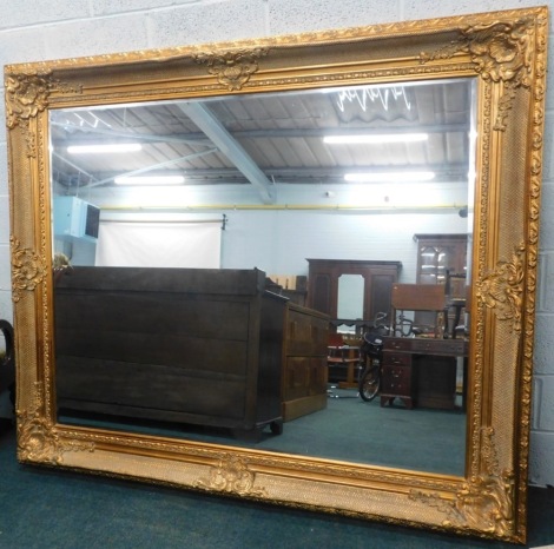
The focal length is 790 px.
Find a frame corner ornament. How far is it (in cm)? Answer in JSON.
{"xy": [496, 58], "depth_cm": 193.4}
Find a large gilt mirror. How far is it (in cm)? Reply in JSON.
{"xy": [288, 268], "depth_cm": 216.3}
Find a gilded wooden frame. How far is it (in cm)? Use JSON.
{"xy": [490, 291], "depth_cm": 193.7}
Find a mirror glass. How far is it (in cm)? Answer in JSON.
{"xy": [265, 226], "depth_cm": 221.7}
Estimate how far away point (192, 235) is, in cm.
224.7
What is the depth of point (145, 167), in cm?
230.0
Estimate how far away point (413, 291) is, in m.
2.09
